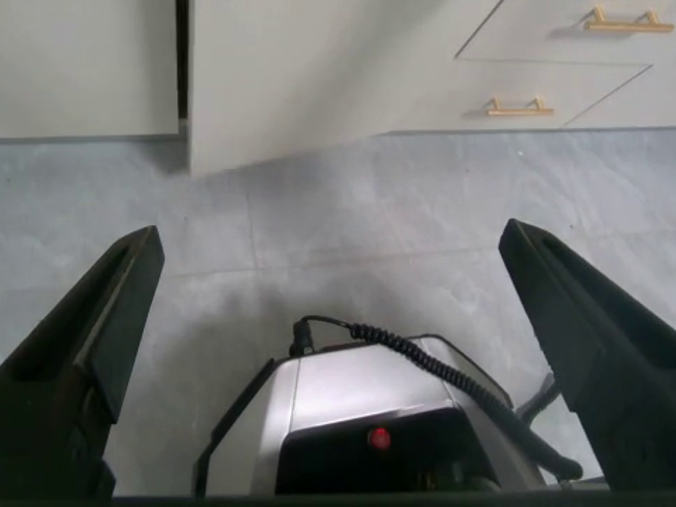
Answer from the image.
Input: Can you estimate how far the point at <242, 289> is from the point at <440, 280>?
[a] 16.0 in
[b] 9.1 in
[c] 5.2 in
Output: [a] 16.0 in
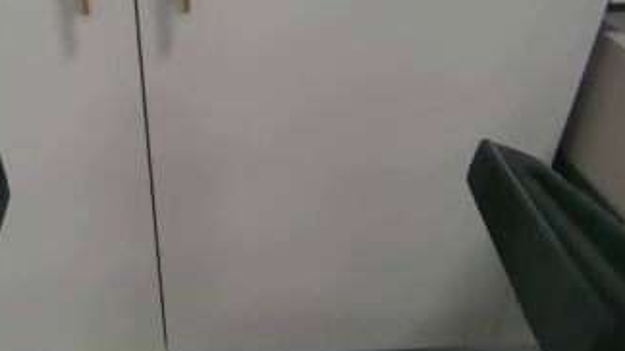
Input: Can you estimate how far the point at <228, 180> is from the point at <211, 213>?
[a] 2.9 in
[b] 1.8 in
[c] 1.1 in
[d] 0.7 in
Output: [b] 1.8 in
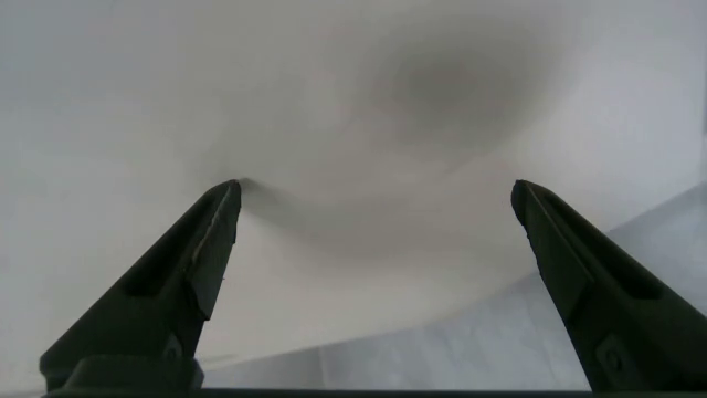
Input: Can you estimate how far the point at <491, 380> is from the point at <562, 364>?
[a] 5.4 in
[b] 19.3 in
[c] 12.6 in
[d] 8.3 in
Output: [a] 5.4 in
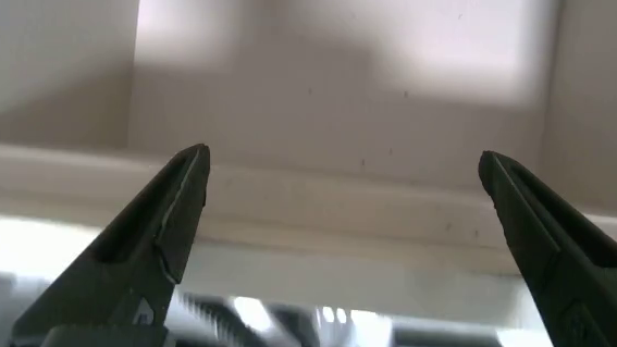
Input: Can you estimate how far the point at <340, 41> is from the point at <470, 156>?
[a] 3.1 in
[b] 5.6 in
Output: [b] 5.6 in
